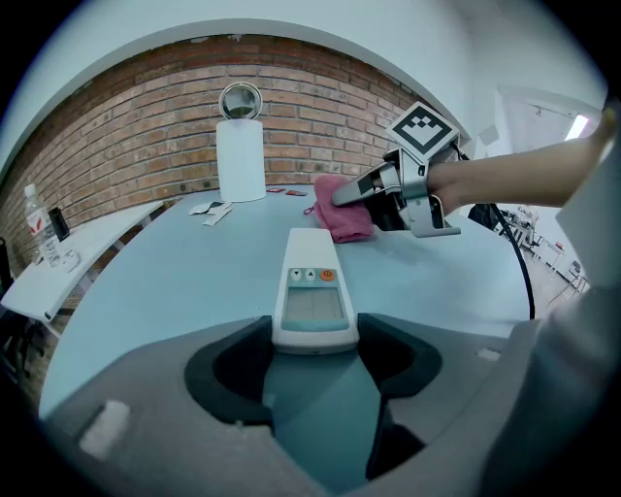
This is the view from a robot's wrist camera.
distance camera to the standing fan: standing fan not found
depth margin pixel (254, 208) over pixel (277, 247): 5.4 inches
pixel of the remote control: (311, 292)
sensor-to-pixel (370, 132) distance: 25.1 inches
